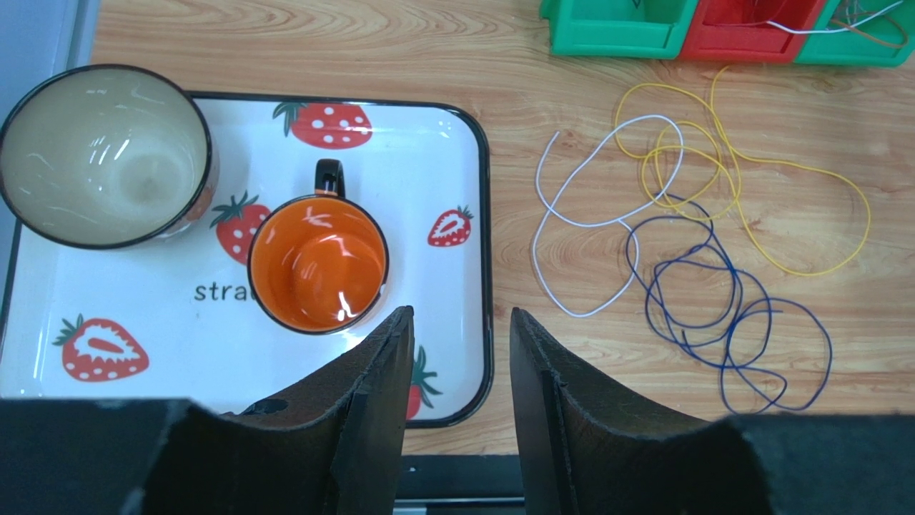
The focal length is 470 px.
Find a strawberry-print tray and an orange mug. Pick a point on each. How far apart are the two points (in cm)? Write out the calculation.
Strawberry-print tray: pixel (138, 322), depth: about 35.1 cm
Orange mug: pixel (319, 247), depth: about 36.9 cm
Offset in the image plane: about 14.6 cm
Depth offset = 36.9 - 35.1 = 1.8 cm
Total distance = sqrt(offset in the image plane^2 + depth offset^2) = sqrt(14.6^2 + 1.8^2) = 14.7 cm
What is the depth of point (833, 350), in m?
0.42
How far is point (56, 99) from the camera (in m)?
0.31
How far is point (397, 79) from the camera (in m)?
0.41
